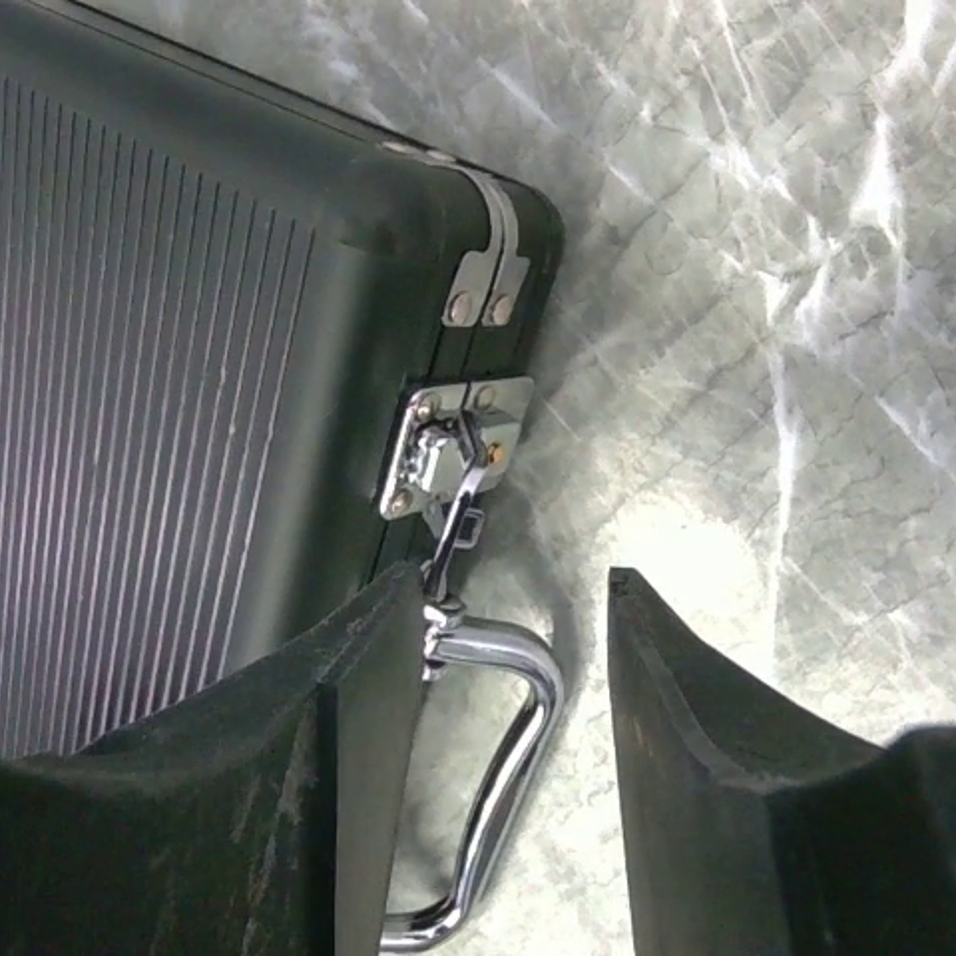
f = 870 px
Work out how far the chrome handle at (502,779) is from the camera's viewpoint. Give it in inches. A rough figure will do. Close to 9 in.
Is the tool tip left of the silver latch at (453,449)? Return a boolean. False
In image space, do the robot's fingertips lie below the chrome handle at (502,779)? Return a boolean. False.
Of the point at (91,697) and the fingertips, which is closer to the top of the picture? The fingertips are closer to the top edge than the point at (91,697).
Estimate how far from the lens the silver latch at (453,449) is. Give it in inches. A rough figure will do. 7 in, roughly.
